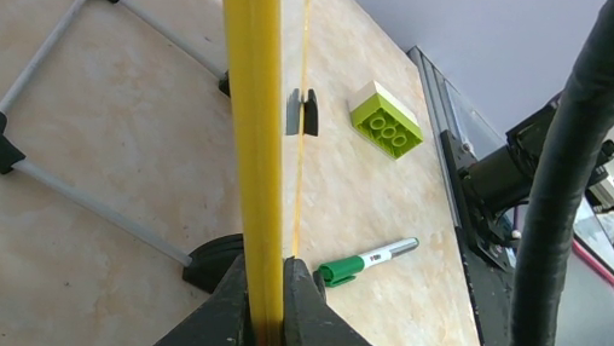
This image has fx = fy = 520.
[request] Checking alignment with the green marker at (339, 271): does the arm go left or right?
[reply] right
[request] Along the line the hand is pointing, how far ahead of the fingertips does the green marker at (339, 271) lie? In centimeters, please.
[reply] 8.7 centimeters
